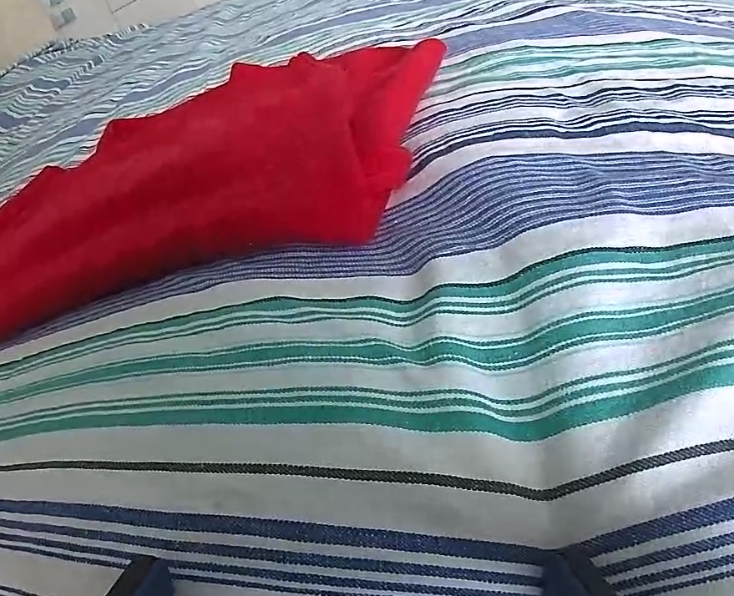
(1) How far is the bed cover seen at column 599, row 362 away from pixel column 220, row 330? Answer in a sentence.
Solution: As the crow flies, the bed cover seen at column 599, row 362 to pixel column 220, row 330 is 112mm.
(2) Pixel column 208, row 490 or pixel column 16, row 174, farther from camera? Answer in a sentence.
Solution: Of pixel column 208, row 490 and pixel column 16, row 174, the more remote from the camera is pixel column 16, row 174.
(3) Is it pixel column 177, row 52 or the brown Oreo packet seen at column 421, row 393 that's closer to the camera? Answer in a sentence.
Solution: I can't tell, because I don't see any brown Oreo packet.
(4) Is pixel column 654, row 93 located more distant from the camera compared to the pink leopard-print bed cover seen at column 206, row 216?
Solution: This photo doesn't show any pink leopard-print bed cover.
